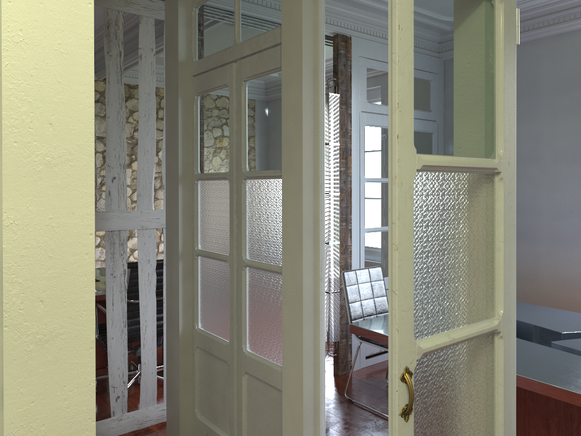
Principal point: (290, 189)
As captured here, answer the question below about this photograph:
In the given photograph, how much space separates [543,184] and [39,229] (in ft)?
14.3

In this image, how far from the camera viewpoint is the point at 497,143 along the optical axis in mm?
1367

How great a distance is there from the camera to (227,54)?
8.47ft

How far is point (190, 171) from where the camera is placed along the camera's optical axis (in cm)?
290

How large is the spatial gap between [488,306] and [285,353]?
981 mm

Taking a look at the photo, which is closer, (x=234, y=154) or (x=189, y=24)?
(x=234, y=154)

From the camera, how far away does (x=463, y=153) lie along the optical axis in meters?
1.28

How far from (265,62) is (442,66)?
1.24 meters

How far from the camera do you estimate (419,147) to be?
1.17 metres

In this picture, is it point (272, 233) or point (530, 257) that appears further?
point (530, 257)

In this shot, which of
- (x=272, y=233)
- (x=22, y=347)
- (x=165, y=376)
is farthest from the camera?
(x=165, y=376)

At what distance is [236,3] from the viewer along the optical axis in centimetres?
252

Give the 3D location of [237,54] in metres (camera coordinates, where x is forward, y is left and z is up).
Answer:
(2.51, 0.27, 0.67)

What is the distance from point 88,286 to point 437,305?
33.9 inches

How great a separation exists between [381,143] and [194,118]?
2050 millimetres

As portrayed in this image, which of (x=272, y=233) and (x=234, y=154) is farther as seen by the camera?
(x=234, y=154)

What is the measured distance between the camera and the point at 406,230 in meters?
1.11

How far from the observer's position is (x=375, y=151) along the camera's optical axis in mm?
4378

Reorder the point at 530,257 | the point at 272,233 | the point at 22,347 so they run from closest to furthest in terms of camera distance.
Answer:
1. the point at 22,347
2. the point at 272,233
3. the point at 530,257

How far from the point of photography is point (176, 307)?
288 centimetres

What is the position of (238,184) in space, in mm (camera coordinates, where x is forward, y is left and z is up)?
(2511, 262, 26)

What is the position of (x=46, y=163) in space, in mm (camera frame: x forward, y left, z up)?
(585, 284, 31)

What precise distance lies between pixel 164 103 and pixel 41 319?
9.23ft
